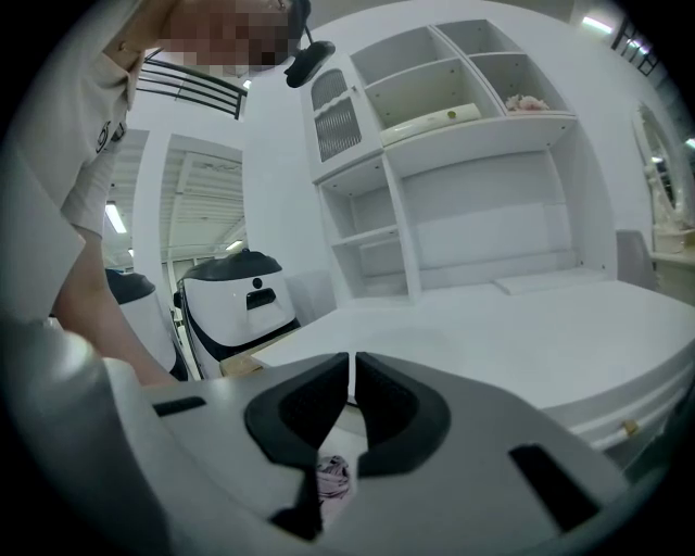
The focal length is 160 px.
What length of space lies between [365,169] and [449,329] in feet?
1.820

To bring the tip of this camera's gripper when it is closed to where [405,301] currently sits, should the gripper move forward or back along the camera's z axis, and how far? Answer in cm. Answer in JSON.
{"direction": "forward", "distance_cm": 44.3}

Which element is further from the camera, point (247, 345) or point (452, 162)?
point (247, 345)

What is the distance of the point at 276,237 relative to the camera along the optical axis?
1.155m

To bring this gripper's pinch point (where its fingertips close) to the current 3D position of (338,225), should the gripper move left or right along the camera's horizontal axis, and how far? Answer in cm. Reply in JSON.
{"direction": "left", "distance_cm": 4.3}

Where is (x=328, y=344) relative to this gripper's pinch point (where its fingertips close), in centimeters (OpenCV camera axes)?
(-4.2, 10.1, 24.0)

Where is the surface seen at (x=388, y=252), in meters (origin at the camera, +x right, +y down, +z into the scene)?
(0.171, -0.105, 0.728)

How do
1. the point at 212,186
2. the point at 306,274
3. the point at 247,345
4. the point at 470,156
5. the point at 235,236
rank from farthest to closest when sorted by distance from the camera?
the point at 235,236, the point at 212,186, the point at 306,274, the point at 247,345, the point at 470,156

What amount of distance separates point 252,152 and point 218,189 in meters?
1.603

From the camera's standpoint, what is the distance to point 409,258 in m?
0.483

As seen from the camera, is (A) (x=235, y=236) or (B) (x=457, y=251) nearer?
(B) (x=457, y=251)

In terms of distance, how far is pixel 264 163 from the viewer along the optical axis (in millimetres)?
1125

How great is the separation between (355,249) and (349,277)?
15.6cm

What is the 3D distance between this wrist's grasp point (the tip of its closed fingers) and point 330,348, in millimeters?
247

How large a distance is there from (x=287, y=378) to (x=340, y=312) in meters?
0.509

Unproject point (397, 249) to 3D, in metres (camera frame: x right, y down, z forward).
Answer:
(0.210, -0.117, 0.704)

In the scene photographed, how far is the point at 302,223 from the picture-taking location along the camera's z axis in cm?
98.9

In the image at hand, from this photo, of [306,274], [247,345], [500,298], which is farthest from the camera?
[306,274]

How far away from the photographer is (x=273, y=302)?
79.1 cm

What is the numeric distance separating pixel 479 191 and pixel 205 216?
4.460m

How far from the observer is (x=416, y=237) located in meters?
0.664

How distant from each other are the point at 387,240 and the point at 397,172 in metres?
0.294

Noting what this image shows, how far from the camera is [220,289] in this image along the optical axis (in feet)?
1.916

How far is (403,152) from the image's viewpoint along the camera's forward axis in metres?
0.449

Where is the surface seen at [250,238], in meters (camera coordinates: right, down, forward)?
(-0.937, -0.348, 1.377)

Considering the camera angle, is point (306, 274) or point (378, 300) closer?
point (378, 300)

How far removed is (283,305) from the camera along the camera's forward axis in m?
0.850
